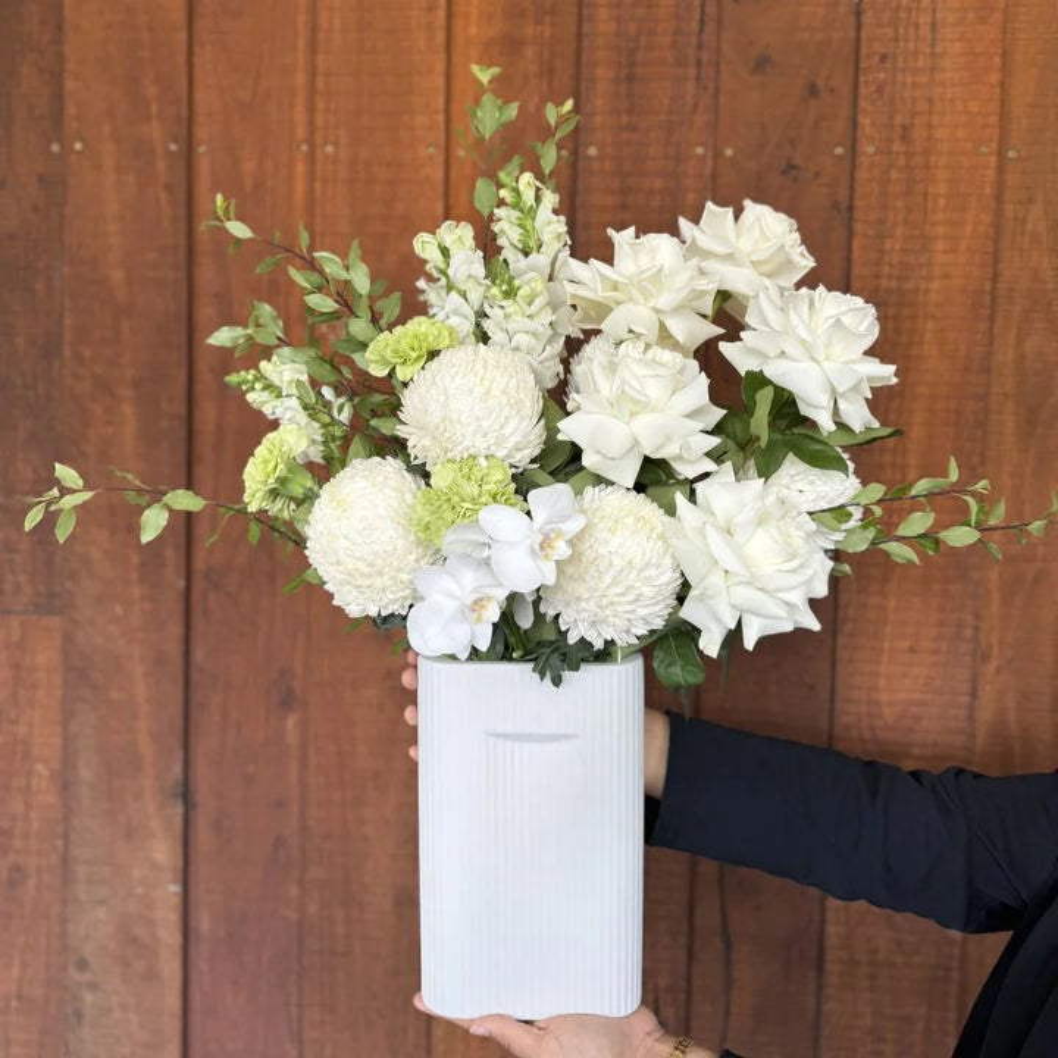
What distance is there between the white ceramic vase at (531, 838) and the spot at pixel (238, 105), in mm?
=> 685 mm
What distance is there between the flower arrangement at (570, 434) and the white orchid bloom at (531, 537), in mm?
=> 81 mm
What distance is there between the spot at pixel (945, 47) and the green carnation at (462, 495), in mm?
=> 625 mm
